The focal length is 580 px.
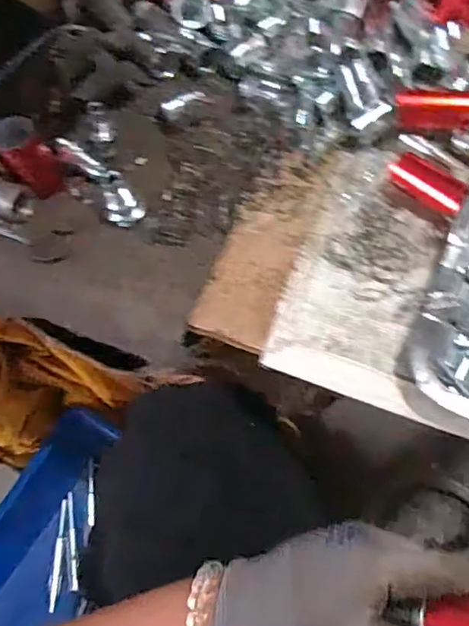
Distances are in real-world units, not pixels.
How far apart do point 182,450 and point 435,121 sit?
13.40 inches

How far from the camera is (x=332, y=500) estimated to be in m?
0.938

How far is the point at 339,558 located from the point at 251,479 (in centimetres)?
19.5

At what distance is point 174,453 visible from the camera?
48.9 centimetres

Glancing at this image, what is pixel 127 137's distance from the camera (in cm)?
50.9

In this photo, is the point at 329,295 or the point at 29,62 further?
the point at 29,62

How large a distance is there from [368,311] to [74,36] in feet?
1.104

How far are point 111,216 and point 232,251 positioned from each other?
9.7 cm

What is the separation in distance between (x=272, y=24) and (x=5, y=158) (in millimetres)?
250

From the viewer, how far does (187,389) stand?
49.0cm

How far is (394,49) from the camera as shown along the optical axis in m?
0.491

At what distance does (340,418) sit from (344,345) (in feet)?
1.887

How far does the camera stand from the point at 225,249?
17.88 inches

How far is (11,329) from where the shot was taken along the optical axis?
76.6 centimetres

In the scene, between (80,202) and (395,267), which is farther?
(80,202)

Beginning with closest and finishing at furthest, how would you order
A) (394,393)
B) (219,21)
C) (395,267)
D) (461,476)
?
(394,393) → (395,267) → (219,21) → (461,476)

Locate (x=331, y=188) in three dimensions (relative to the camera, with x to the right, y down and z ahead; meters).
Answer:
(0.080, -0.099, 0.459)

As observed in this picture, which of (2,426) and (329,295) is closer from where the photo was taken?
(329,295)

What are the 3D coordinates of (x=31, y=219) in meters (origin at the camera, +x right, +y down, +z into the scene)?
(-0.154, -0.073, 0.479)

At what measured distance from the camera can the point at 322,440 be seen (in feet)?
3.128

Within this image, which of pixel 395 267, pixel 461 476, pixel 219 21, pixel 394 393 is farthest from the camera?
pixel 461 476

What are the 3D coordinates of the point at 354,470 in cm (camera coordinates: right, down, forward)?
(20.1, 25.9, 93.2)

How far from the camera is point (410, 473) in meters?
0.895
